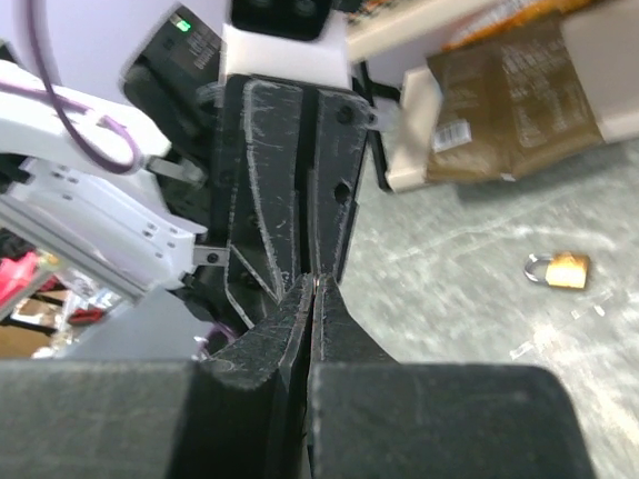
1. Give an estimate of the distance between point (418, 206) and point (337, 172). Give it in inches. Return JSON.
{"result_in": 16.9}
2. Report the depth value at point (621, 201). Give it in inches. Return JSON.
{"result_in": 16.9}
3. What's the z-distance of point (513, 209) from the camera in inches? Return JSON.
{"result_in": 19.6}
